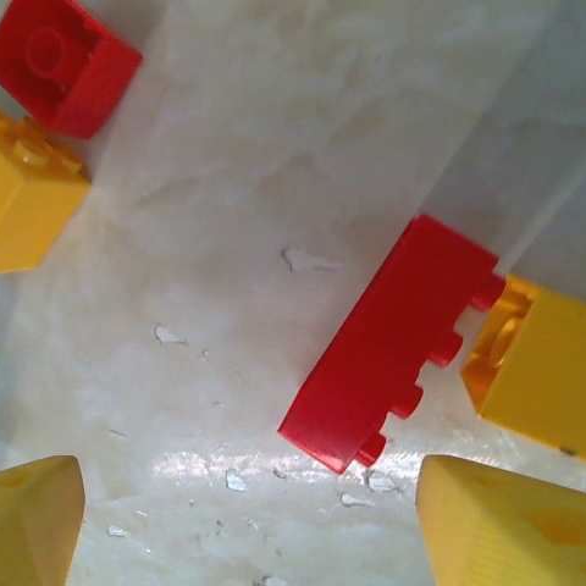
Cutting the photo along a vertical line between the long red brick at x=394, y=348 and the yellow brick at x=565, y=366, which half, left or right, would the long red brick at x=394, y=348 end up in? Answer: left
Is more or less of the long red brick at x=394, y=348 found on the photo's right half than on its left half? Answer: more
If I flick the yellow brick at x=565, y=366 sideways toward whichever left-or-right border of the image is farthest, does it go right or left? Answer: left
